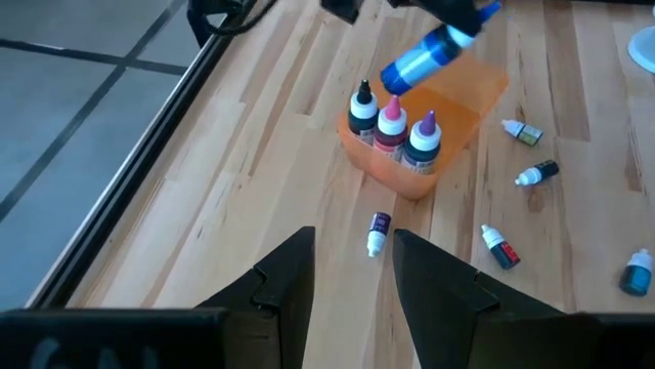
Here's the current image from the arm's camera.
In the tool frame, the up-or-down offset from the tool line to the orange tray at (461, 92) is 2 cm up.
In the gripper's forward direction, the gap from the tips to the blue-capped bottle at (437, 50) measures 22 cm.
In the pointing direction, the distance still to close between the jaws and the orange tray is 37 cm.
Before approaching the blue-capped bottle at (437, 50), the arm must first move 8 cm right and 7 cm up.
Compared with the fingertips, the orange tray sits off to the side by 17 cm right.
